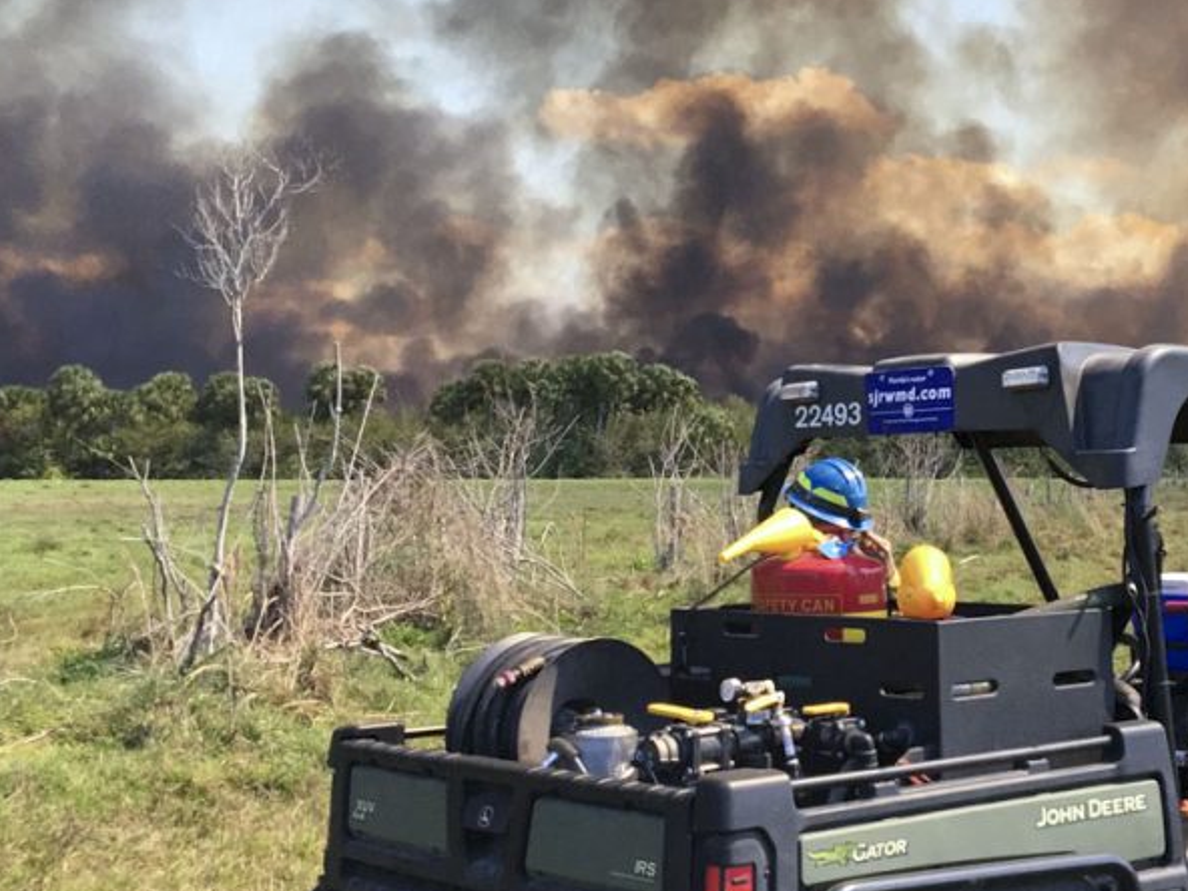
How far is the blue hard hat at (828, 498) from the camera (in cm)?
503.9
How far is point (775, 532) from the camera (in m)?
4.88
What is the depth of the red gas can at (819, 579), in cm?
486.3
